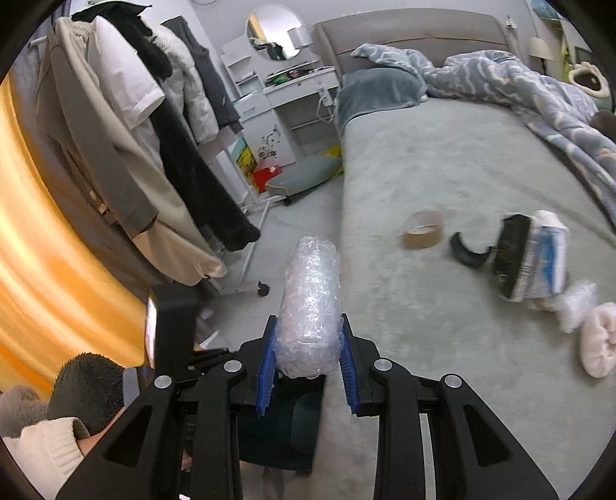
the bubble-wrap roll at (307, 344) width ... 0.026 m
